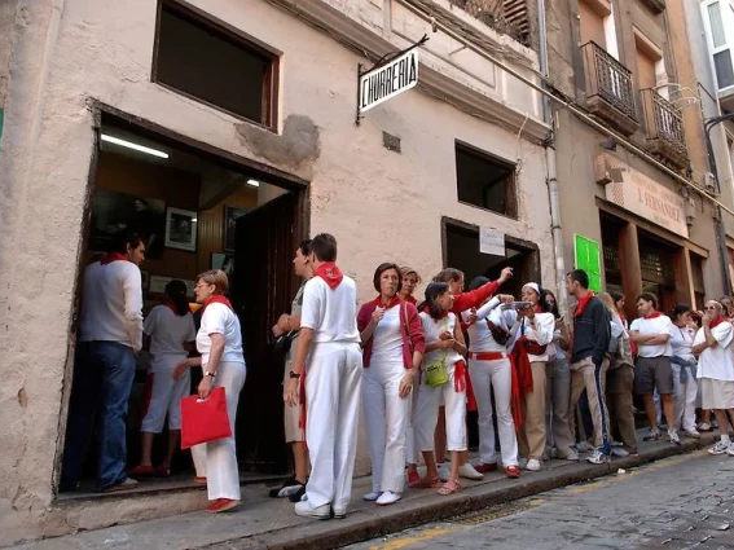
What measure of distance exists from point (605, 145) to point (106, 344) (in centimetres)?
933

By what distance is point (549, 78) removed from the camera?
32.7 feet

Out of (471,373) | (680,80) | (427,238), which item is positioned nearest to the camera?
(471,373)

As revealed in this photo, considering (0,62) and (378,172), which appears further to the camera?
(378,172)

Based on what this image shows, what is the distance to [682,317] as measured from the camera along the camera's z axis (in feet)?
29.2

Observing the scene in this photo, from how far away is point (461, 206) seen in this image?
313 inches

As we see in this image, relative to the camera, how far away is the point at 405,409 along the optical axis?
4752 millimetres

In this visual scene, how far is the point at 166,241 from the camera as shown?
313 inches

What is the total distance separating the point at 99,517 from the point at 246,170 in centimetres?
311

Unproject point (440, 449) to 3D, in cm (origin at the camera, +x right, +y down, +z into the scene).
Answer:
(72, 169, 594)

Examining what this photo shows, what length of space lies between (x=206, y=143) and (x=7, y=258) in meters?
1.94

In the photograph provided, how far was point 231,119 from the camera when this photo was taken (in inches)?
220

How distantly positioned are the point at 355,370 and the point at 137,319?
1.64m

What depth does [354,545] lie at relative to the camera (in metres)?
3.89

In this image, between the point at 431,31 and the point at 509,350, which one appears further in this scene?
the point at 431,31

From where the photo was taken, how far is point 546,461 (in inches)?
258

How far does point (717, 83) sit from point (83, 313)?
17.7 m

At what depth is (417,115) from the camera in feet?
25.0

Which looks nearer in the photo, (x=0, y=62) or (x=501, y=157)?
(x=0, y=62)

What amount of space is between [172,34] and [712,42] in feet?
53.4

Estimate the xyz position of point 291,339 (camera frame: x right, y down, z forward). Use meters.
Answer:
(-0.64, 0.55, 5.20)

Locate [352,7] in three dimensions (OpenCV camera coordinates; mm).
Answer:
(-163, -3079, 7040)

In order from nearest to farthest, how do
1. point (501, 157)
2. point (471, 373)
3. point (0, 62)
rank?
point (0, 62) < point (471, 373) < point (501, 157)
